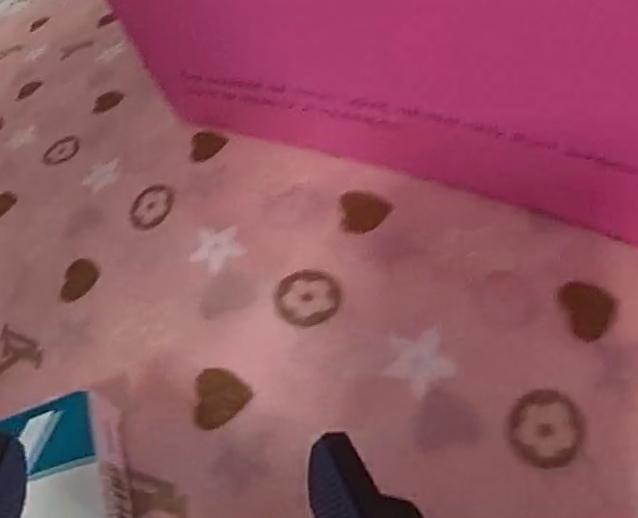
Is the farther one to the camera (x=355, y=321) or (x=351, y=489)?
(x=355, y=321)

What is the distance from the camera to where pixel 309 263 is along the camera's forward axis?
184 millimetres

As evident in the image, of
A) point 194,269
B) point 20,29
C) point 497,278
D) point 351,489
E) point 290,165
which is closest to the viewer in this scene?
point 351,489

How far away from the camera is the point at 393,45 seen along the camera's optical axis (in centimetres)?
15.7

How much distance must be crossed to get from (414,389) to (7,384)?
133 millimetres

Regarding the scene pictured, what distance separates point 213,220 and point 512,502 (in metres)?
0.135

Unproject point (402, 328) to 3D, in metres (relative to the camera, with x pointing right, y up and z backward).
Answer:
(0.024, -0.019, -0.163)

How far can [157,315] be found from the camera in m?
0.184

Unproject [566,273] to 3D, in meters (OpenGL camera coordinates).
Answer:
(0.072, -0.003, -0.162)

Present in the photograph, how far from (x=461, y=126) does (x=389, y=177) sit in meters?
0.039

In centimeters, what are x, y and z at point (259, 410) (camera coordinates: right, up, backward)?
(-1.5, -4.1, -15.6)

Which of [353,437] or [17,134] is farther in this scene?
[17,134]

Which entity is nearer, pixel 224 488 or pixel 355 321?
pixel 224 488

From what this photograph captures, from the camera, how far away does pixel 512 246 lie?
0.172 m

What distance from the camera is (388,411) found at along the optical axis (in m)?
0.148

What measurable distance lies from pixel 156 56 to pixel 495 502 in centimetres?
19.3

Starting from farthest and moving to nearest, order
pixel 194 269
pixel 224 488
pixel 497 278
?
pixel 194 269 → pixel 497 278 → pixel 224 488

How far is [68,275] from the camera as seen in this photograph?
0.673 feet

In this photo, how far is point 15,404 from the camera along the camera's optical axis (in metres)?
0.171

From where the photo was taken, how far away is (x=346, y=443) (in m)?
0.111

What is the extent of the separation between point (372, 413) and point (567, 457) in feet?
0.171

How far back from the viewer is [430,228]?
18.3 centimetres

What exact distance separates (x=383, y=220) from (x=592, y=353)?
0.255 feet
